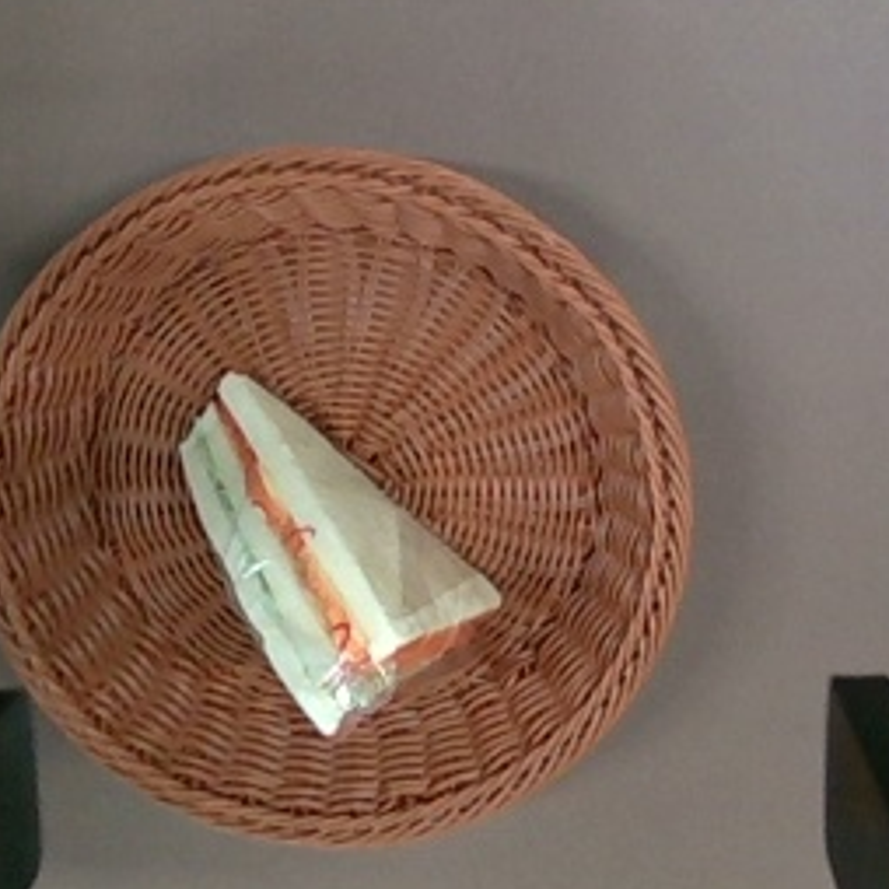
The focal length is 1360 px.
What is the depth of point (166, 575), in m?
0.590
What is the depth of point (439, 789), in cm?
57.0
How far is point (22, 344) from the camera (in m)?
0.530
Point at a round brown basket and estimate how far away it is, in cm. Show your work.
Pixel: (376, 285)
Edges: (329, 152), (329, 841)
Span in the image = 841 − 152 = 689 px
Physical span ≈ 28.8 cm
Depth = focal length × physical span / span in the image = 1360 × 28.8 / 689 = 56.8 cm
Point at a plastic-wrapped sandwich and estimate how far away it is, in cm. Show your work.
Pixel: (355, 596)
Edges: (250, 616), (369, 483)
Span in the image = √((369 − 250)² + (616 − 483)²) = 178 px
Physical span ≈ 6.9 cm
Depth = focal length × physical span / span in the image = 1360 × 6.9 / 178 = 52.7 cm
